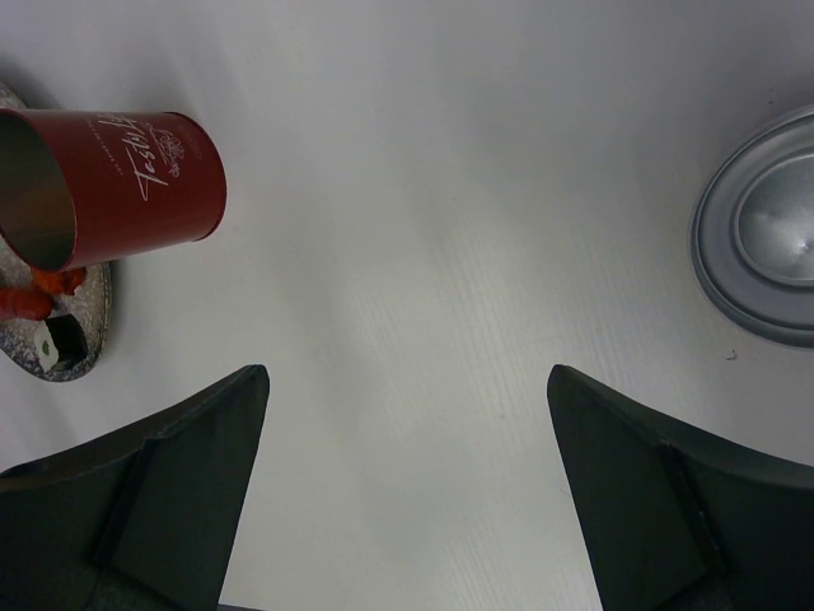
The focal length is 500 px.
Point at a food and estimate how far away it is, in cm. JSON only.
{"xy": [60, 343], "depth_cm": 42.3}
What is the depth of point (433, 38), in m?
0.236
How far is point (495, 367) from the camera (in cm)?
27.5
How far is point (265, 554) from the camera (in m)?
0.434
